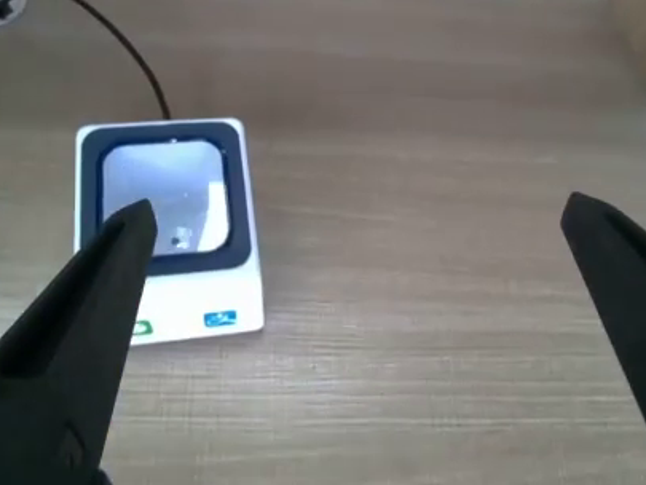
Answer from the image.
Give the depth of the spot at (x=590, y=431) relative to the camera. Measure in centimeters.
Its depth is about 30.0 centimeters.
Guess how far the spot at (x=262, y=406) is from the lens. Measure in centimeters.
It's 28.3 centimeters away.
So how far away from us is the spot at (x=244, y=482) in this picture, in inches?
10.3 inches.
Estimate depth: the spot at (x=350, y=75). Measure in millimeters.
Maybe 435 millimeters.
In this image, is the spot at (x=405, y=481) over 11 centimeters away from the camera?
Yes
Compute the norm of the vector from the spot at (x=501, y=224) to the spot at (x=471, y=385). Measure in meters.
I'd say 0.122 meters.
